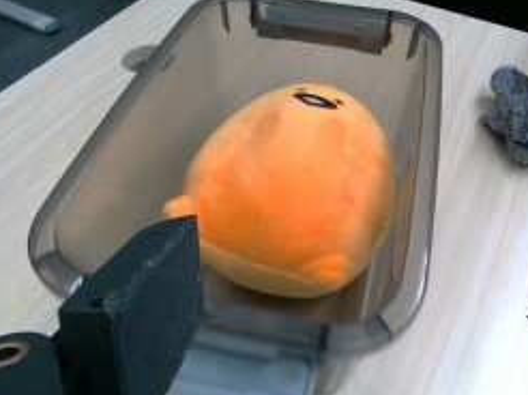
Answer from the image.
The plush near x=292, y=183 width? 134 mm
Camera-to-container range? 335 mm
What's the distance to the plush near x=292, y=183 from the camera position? 246 mm
